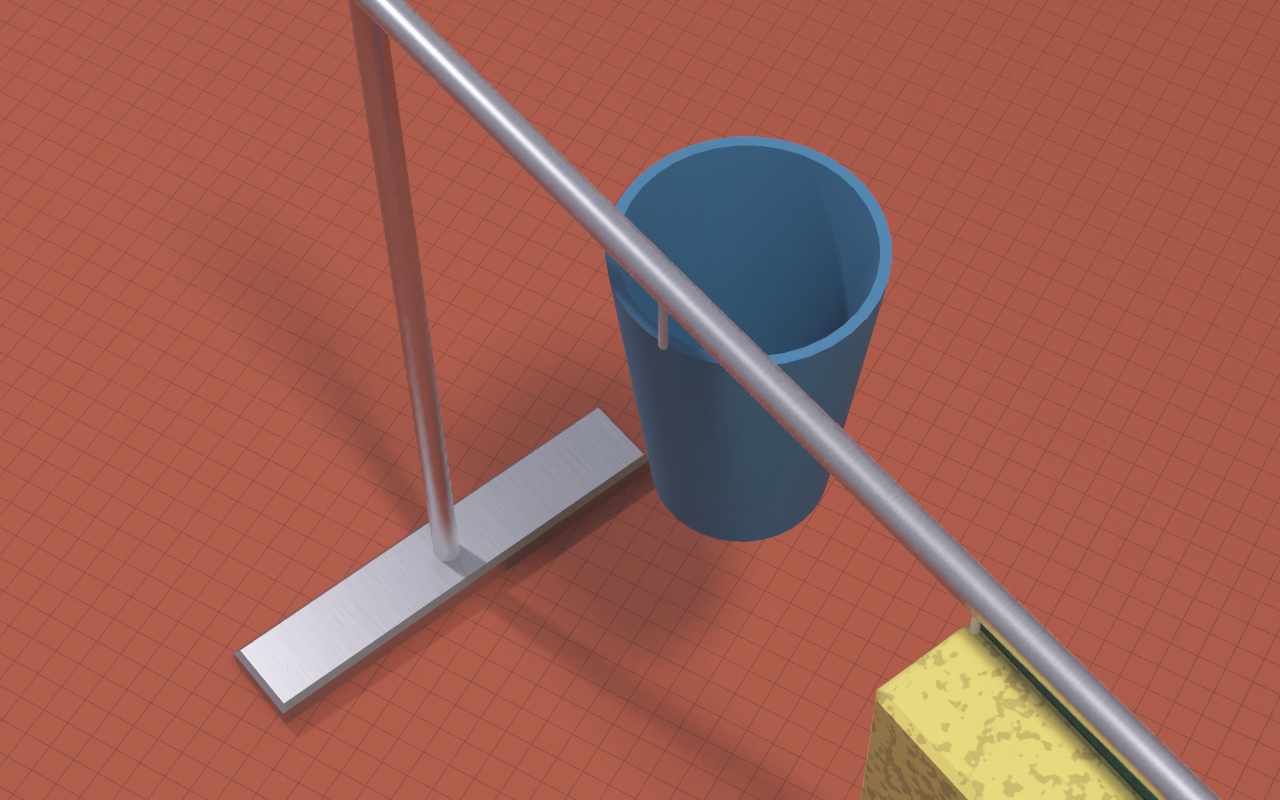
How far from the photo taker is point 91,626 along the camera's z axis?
91.1cm

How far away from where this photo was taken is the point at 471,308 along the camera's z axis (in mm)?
985

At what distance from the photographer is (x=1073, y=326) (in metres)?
0.977

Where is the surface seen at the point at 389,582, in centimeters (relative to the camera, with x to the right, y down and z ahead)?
(-8.7, 6.3, 90.6)

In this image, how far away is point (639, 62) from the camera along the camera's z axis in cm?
105.1

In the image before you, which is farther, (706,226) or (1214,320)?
(1214,320)

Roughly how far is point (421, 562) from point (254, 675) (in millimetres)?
70

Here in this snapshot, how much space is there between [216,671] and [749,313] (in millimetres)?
275

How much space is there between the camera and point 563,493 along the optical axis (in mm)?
925

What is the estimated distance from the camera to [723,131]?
1.030 meters

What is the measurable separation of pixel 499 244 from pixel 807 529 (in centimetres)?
17.1

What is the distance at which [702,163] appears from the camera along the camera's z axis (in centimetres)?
67.8

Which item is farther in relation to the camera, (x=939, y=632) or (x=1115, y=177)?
(x=1115, y=177)

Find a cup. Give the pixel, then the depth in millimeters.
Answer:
[782,289], 714 millimeters

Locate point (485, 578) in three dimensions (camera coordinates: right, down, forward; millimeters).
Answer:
(-54, 62, 912)

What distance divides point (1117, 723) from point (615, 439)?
40.7 cm

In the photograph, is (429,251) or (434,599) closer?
(434,599)

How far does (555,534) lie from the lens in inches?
36.43
